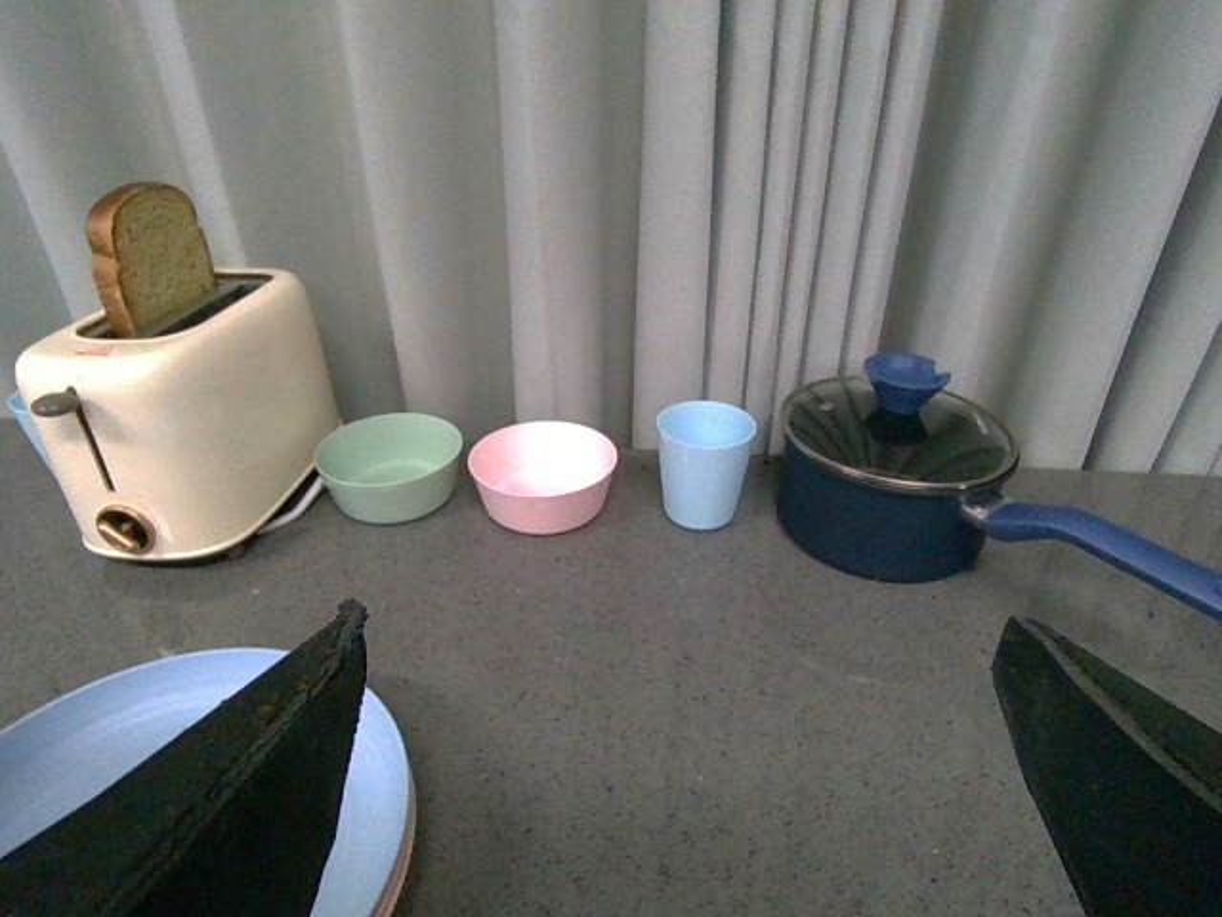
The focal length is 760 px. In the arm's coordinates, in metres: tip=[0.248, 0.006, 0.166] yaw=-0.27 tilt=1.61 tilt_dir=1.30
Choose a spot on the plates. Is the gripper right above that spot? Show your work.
Plates: at (149, 732)
Where the gripper would land: below the image
Gap right in the image ≈ -0.261 m
Gap up in the image ≈ 0.209 m
Image right, in the arm's axes = (cos(yaw), sin(yaw)) = (cos(-0.27), sin(-0.27)) = (0.964, -0.267)
Image up, in the arm's axes = (-sin(yaw), cos(yaw)) = (0.267, 0.964)
Move = gap right × image right + gap up × image up = -0.261 × (0.964, -0.267) + 0.209 × (0.267, 0.964) = (-0.196, 0.271) m
Goal = tip + move = (0.248, 0.006) + (-0.196, 0.271) = (0.052, 0.277) m
Length of the move = √((-0.196)² + 0.271²) = 0.334 m
Lined up (within 0.02 m)? 0.334 ≥ 0.02, so no
